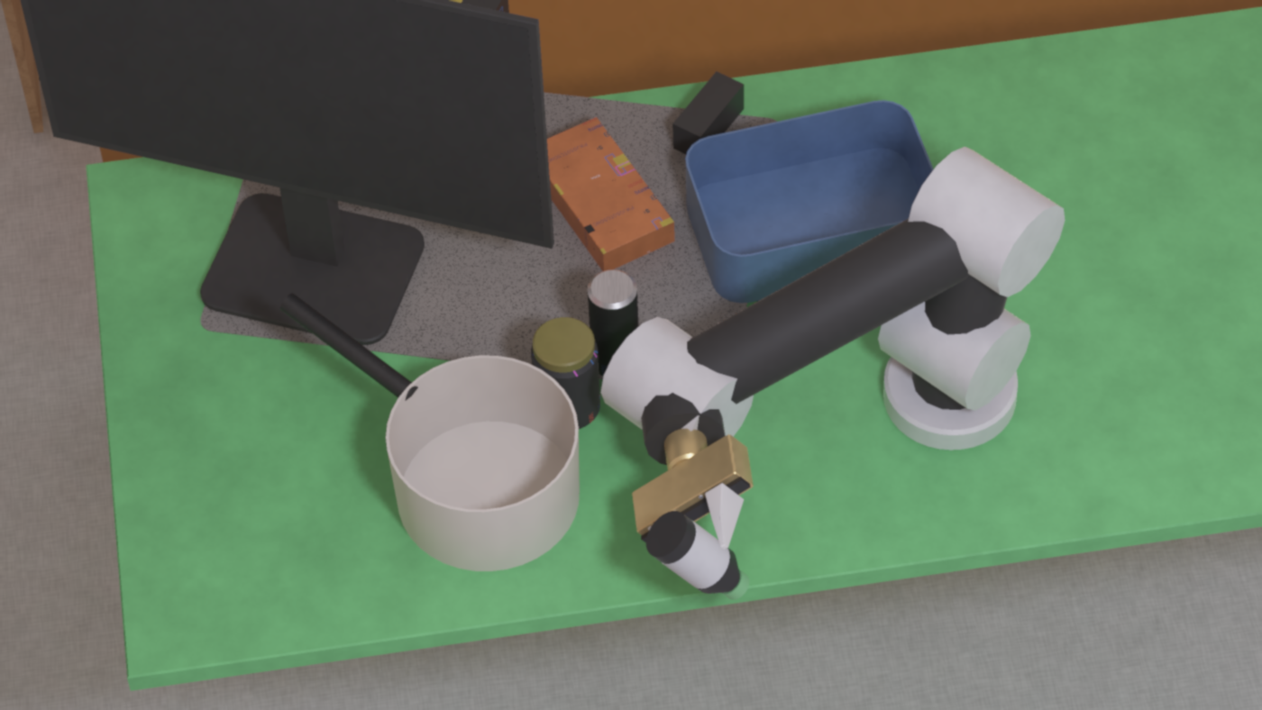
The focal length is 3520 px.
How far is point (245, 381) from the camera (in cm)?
384.7
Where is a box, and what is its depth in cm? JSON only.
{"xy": [605, 196], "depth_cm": 394.0}
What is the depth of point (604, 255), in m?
3.895
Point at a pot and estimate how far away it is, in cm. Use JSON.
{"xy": [473, 452], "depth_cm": 377.7}
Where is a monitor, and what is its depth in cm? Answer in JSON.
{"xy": [315, 131], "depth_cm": 372.2}
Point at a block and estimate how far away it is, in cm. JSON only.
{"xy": [708, 112], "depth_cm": 400.2}
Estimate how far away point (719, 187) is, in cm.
398.7
